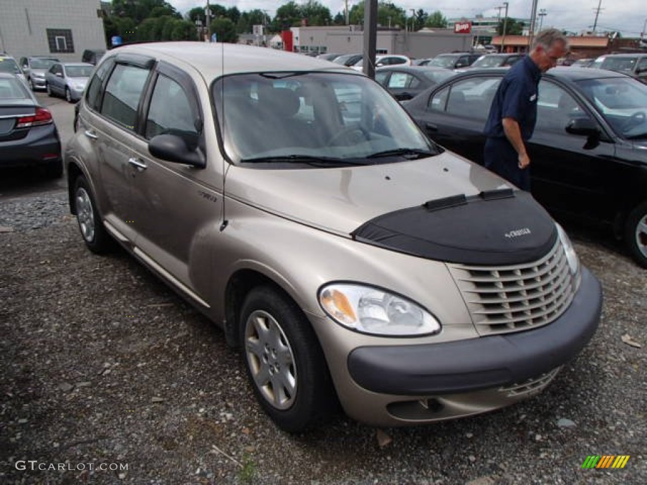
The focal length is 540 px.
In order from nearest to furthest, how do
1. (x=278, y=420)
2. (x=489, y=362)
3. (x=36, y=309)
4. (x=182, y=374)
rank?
1. (x=489, y=362)
2. (x=278, y=420)
3. (x=182, y=374)
4. (x=36, y=309)

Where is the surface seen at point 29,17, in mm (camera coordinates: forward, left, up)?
(36125, 19668, 15021)

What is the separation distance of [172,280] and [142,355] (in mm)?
483

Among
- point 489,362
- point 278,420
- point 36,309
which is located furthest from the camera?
point 36,309

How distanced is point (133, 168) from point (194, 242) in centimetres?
94

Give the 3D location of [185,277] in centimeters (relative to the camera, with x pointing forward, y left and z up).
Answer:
(322, 82, -21)

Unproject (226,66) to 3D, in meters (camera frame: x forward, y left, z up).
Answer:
(3.30, 0.59, 1.08)

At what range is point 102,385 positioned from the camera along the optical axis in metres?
3.00

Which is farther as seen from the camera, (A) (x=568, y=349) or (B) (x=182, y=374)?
(B) (x=182, y=374)

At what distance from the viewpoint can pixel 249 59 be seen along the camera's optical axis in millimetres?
3537

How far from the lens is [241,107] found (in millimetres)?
3086

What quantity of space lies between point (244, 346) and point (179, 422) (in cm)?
49

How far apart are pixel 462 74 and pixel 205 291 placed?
169 inches

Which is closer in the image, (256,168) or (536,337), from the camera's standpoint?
(536,337)

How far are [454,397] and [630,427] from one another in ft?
3.84

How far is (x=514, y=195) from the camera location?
9.59 feet

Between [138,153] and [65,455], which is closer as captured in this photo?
[65,455]

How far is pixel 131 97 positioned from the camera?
3861 millimetres

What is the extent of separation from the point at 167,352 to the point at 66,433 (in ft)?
2.62

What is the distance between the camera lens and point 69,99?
18672 millimetres

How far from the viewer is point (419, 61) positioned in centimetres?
2845

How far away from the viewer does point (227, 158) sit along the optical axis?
2.88m

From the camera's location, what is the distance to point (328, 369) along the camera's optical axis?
2268 mm
